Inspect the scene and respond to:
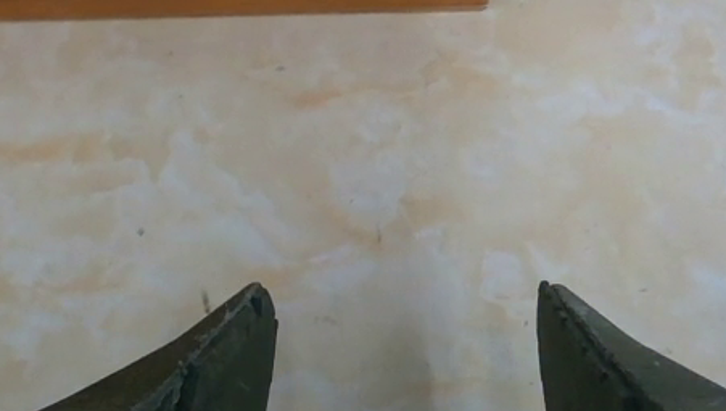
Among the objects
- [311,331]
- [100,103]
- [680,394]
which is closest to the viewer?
[680,394]

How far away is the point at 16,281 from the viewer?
0.218 meters

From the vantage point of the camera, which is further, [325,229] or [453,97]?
[453,97]

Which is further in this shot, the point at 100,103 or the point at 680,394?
the point at 100,103

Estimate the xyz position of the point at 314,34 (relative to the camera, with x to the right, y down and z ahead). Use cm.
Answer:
(-1.8, -6.4, 26.2)

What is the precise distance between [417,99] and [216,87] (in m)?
0.072

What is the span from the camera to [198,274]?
215 mm

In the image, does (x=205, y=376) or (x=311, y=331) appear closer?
(x=205, y=376)

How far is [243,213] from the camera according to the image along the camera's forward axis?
0.225 meters

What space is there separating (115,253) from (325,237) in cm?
6.6

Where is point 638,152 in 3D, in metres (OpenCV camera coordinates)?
(0.092, -0.018, 0.228)

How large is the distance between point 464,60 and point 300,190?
0.078m

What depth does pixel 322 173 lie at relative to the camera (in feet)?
0.757

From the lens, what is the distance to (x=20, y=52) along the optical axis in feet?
0.873

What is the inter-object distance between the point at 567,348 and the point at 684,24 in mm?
185

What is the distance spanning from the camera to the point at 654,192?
0.720 ft

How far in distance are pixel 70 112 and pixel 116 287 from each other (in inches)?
2.89

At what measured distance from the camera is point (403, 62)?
25.3cm

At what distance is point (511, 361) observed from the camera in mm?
195

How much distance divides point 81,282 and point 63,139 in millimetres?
57

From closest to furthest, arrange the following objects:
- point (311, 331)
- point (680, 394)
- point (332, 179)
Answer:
point (680, 394)
point (311, 331)
point (332, 179)

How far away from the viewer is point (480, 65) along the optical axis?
0.820 ft

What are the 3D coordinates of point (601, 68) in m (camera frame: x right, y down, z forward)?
(0.086, -0.049, 0.246)
